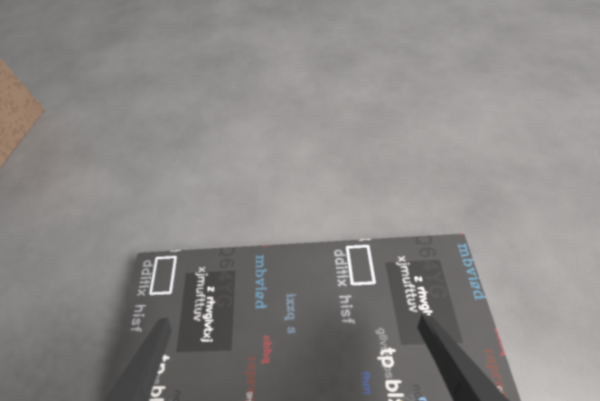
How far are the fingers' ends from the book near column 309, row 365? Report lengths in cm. Something like 3.8 centimetres.
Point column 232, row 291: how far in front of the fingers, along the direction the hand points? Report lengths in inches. Point column 232, row 291 is 1.7 inches ahead.
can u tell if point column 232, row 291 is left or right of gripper I'm going with left.
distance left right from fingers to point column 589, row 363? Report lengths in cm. Roughly 14.4 centimetres to the right.
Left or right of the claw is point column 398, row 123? That's right.
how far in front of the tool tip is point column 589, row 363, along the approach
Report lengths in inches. About 0.3 inches, forward only.
